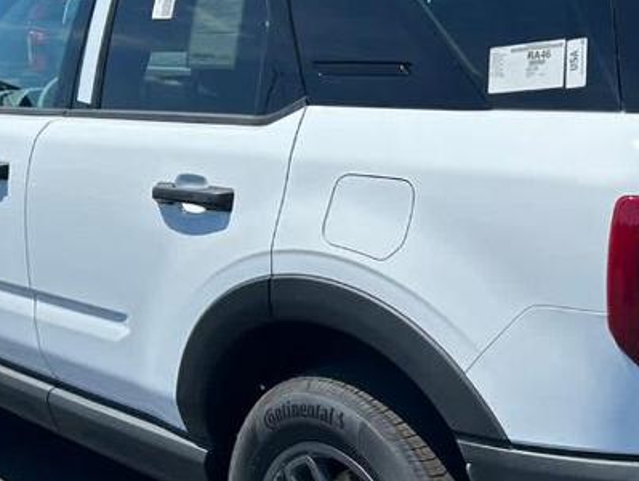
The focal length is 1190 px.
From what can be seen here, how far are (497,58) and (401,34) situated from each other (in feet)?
0.90

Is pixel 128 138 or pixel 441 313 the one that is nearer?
pixel 441 313

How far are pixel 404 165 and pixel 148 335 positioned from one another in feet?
3.40

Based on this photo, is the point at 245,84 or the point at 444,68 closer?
the point at 444,68

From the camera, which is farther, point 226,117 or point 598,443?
point 226,117

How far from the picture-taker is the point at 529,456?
7.36 ft

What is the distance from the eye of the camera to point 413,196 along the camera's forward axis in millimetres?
2420

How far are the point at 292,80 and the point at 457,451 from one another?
3.16 feet

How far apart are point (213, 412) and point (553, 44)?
1.33 metres

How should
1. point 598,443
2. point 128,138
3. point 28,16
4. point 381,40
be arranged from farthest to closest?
point 28,16, point 128,138, point 381,40, point 598,443

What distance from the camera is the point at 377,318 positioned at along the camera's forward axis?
2467 mm

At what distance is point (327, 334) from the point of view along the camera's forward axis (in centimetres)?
278

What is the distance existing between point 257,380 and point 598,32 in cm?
128

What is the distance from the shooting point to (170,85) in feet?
10.6

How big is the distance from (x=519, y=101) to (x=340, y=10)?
1.95ft

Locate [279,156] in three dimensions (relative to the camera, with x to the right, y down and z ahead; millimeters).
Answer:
(-89, -192, 2749)

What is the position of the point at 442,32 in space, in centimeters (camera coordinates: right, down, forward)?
(26, -44, 253)

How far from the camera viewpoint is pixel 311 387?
8.85 feet

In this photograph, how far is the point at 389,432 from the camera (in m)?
2.50

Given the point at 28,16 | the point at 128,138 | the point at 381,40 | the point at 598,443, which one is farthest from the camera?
the point at 28,16

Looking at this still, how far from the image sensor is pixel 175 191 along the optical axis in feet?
9.85

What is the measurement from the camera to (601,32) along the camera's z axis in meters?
2.26

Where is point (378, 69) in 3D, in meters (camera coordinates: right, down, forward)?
(0.13, -0.38, 2.63)
